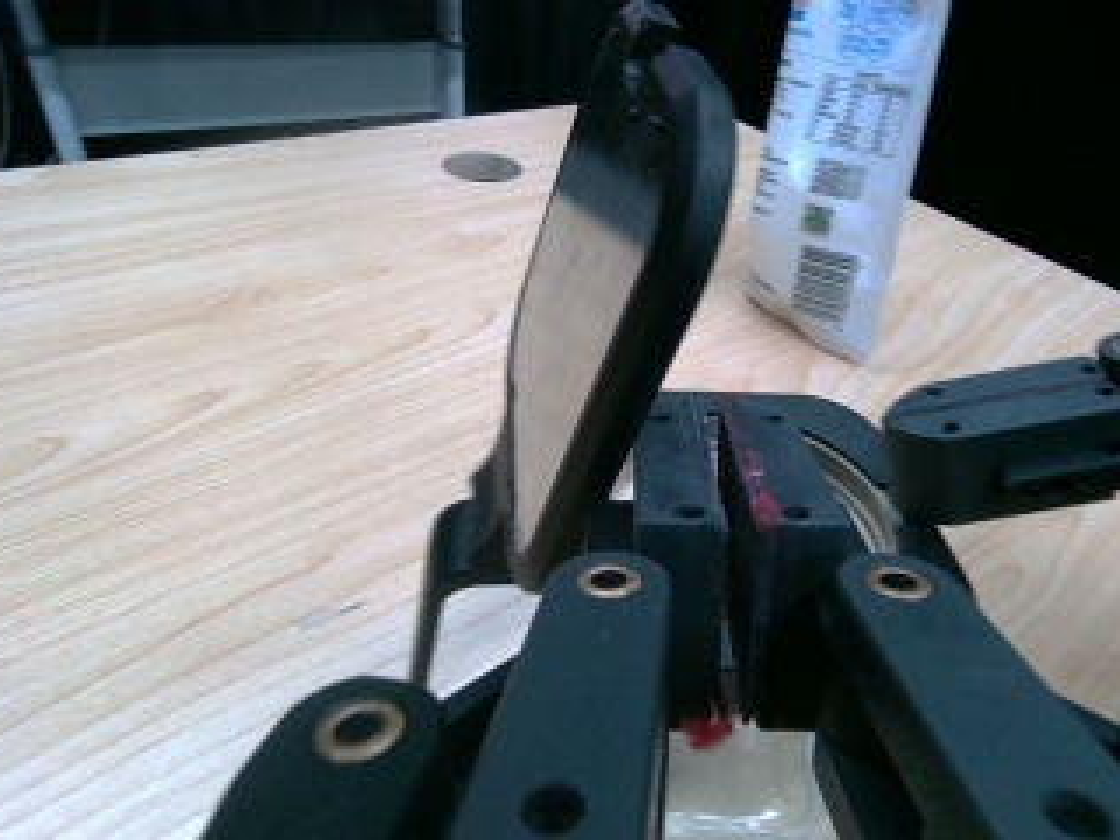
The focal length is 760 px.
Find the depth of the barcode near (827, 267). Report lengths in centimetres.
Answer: It's roughly 33.6 centimetres from the lens.
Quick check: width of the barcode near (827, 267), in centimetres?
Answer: I'd estimate 2.5 centimetres.
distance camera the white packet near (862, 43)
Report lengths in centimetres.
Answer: Roughly 29.6 centimetres from the viewpoint.
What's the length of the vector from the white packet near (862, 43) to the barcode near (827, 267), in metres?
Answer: It's about 0.089 metres.
